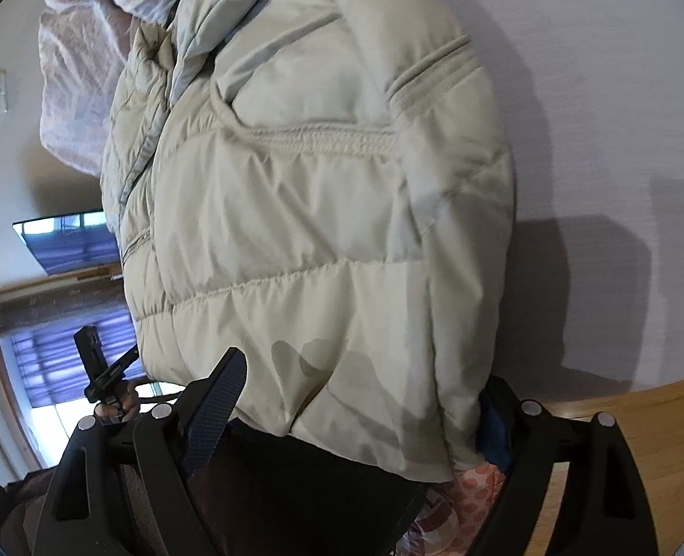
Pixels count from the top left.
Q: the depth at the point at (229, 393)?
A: Roughly 10.4 centimetres
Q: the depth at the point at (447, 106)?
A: Roughly 7.7 centimetres
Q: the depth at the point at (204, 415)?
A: Roughly 8.2 centimetres
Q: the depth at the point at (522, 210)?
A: Roughly 9.1 centimetres
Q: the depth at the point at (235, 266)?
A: Roughly 16.9 centimetres
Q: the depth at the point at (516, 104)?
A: Roughly 8.1 centimetres
